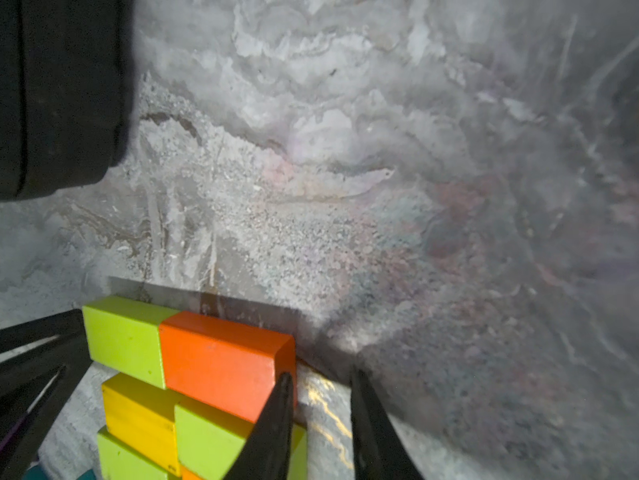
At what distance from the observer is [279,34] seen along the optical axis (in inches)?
3.48

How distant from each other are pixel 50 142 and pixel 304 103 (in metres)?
0.094

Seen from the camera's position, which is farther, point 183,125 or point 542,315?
point 183,125

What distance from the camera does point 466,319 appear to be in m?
0.079

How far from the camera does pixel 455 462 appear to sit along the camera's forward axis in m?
0.087

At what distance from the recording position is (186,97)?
10.8 centimetres

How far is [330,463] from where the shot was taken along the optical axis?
0.351ft

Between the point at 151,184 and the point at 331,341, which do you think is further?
the point at 151,184

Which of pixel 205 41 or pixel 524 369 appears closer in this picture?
pixel 524 369

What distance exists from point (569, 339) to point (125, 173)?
178mm

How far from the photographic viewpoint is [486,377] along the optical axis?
0.259 ft

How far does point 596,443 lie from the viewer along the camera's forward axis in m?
0.070

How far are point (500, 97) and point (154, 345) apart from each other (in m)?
0.143

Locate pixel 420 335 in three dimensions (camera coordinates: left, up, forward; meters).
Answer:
(-0.032, -0.028, 0.085)

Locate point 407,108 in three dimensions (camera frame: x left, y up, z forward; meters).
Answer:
(-0.025, 0.035, 0.076)

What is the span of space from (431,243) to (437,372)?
1.51 inches

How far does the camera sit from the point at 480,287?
0.248 ft

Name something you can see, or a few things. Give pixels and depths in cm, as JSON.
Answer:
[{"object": "red-orange brick", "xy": [221, 361], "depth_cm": 9.8}]
